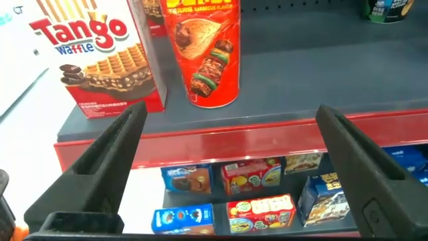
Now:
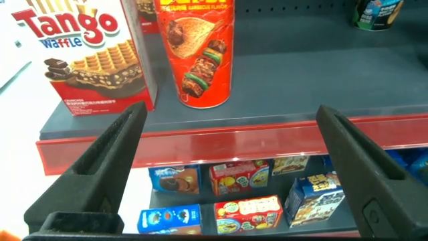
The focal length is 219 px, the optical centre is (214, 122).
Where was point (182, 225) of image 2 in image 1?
[195, 224]
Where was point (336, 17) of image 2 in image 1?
[347, 11]
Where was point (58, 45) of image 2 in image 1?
[72, 51]
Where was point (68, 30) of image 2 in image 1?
[81, 36]
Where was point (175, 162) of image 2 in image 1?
[187, 161]
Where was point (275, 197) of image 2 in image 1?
[287, 196]
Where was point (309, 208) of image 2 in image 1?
[323, 207]
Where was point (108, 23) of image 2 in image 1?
[117, 28]
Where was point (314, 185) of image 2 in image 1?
[328, 184]
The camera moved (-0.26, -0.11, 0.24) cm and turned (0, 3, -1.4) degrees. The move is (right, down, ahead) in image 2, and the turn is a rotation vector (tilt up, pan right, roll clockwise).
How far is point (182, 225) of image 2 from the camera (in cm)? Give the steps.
In image 1: (195, 224)
Lens distortion: small
Without the rotation = (195, 224) rotated by (0, -3, 1.4) degrees = (181, 224)
Disparity in x = 181 - 182 = -1 px, too small to triangulate
Depth by eye: about 46.6 cm
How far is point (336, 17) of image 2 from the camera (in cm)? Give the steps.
In image 1: (347, 11)
Lens distortion: small
Without the rotation = (347, 11) rotated by (0, -3, 1.4) degrees = (334, 17)
Disparity in x = 334 - 336 = -2 px, too small to triangulate
Depth by eye: about 41.9 cm
